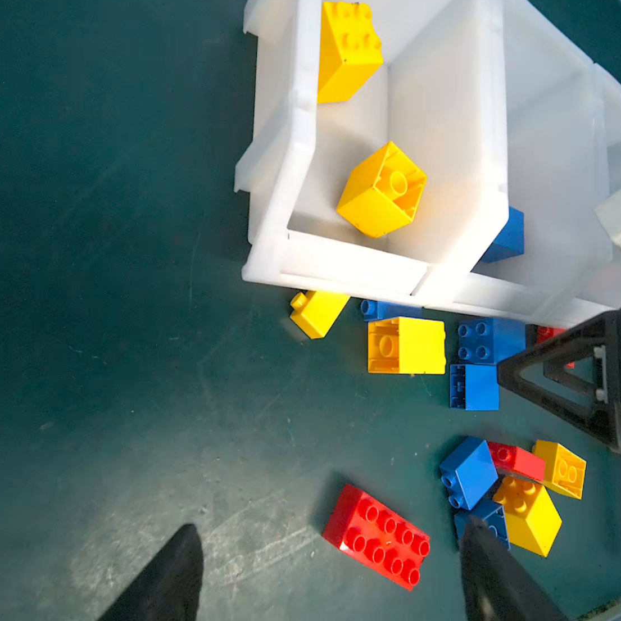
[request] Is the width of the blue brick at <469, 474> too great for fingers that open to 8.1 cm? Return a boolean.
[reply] false
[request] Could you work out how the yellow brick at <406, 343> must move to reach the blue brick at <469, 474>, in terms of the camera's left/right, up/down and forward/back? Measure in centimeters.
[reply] 5.3 cm to the right, 8.9 cm down and 4.2 cm forward
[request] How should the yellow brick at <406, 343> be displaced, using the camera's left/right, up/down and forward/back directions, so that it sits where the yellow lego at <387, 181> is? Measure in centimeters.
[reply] 1.3 cm to the left, 8.6 cm up and 1.1 cm back
